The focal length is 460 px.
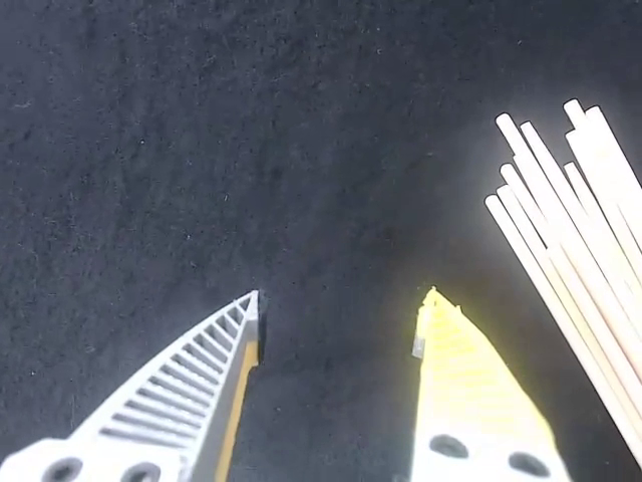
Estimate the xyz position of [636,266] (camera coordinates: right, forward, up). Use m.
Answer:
(0.141, 0.197, -0.013)

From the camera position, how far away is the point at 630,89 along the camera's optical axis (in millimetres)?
207

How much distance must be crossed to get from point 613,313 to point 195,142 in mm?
216

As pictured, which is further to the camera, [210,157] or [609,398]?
[210,157]

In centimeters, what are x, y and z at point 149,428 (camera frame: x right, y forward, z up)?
(-2.8, 8.1, -3.4)

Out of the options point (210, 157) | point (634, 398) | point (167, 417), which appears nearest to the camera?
point (167, 417)

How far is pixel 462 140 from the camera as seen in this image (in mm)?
220

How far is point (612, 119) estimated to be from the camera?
0.681 feet

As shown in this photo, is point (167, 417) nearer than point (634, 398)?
Yes

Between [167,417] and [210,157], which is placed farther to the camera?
[210,157]

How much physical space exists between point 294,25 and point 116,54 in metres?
0.103

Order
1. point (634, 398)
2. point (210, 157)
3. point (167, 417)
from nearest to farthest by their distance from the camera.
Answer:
point (167, 417) < point (634, 398) < point (210, 157)

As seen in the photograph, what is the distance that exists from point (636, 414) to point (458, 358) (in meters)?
0.145

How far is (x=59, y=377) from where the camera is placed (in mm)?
247

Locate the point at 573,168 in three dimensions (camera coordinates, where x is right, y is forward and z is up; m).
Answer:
(0.120, 0.208, 0.030)

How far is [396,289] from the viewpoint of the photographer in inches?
8.57

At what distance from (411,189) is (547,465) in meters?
0.161

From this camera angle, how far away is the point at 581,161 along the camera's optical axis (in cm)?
20.7

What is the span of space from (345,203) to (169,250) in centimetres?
9.7

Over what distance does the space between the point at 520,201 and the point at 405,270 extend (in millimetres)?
61

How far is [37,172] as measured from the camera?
0.861 ft

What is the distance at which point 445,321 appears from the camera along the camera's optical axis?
0.386 feet

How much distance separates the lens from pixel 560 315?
0.659 feet
